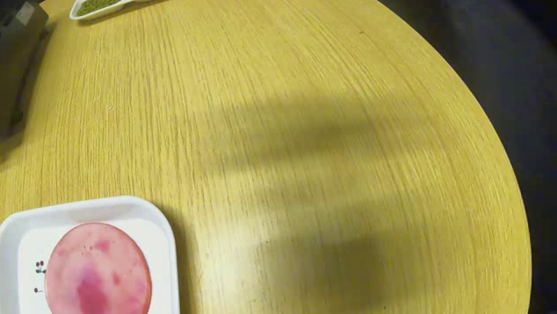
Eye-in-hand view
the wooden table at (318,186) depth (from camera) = 154 mm
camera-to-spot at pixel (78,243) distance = 126 mm
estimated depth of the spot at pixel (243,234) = 138 mm
